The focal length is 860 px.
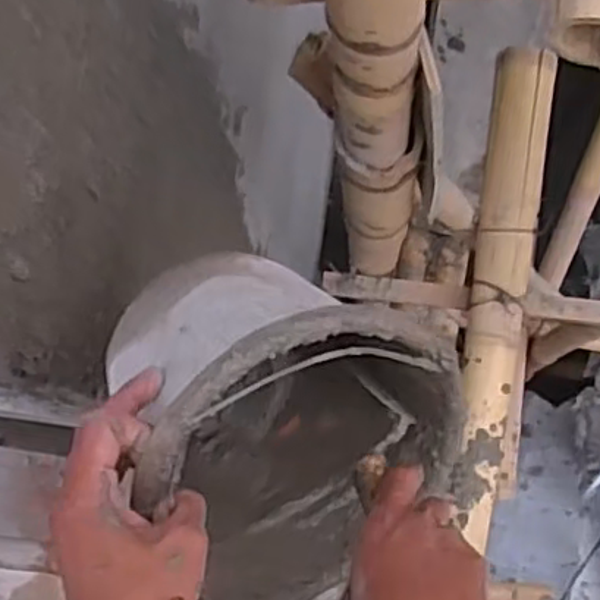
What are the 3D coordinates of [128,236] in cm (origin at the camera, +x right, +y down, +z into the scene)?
(-13.9, -5.0, 74.0)

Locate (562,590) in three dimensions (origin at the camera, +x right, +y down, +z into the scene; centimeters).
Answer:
(79.4, 88.1, 247.8)

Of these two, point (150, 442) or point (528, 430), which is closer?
point (150, 442)

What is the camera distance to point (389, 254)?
1428 mm

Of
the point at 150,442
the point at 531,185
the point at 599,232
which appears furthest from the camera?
the point at 599,232

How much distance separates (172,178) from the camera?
2.834 feet

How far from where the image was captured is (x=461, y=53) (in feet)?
7.89

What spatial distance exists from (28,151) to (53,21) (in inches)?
3.17

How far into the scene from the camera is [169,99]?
817mm

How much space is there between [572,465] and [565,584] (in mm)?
368

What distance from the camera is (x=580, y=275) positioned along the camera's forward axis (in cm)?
263.1

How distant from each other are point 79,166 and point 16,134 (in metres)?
0.10

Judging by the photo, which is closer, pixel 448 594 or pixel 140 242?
pixel 448 594

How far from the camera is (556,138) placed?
7.288ft

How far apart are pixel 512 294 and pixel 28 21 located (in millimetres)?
983

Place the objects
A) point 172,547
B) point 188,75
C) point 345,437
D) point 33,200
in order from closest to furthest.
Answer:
point 172,547 → point 33,200 → point 345,437 → point 188,75

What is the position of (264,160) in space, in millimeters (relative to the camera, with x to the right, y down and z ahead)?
(-50, -210, 1357)

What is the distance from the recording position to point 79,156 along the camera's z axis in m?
0.61

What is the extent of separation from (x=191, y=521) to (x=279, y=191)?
3.504ft

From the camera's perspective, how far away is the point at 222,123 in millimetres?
1061

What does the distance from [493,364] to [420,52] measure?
2.585ft

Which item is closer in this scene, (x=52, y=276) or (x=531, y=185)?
(x=52, y=276)

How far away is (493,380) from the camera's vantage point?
1.35 metres
